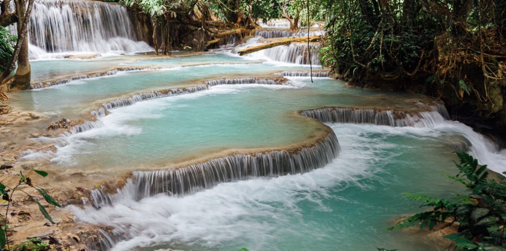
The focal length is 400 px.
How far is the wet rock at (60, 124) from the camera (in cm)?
664.5
